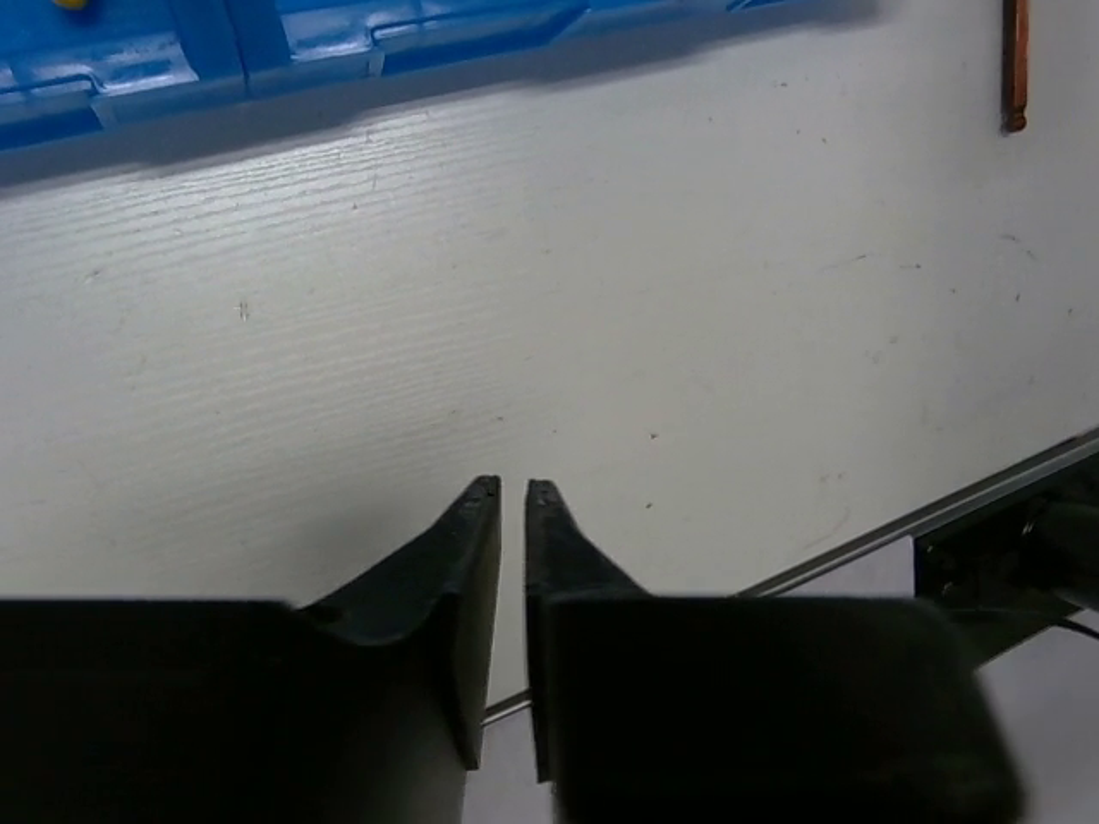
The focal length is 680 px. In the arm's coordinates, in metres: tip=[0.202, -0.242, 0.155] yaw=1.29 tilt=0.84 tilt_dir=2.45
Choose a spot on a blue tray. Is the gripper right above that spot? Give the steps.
Blue tray: at (109, 64)
Where the gripper would land: (388, 419)
Error right in the picture ≈ -0.083 m
Error up in the picture ≈ 0.108 m
Picture right, in the arm's axes = (cos(yaw), sin(yaw)) = (cos(1.29), sin(1.29)) = (0.277, 0.961)
Picture up, in the arm's axes = (-sin(yaw), cos(yaw)) = (-0.961, 0.277)
Move = error right * picture right + error up * picture up = -0.083 * (0.277, 0.961) + 0.108 * (-0.961, 0.277) = (-0.127, -0.050) m
New position = tip + move = (0.202, -0.242) + (-0.127, -0.050) = (0.075, -0.292) m
Length of the move = sqrt((-0.127)^2 + (-0.050)^2) = 0.136 m
Lined up (within 0.02 m)? 0.136 >= 0.02, so no
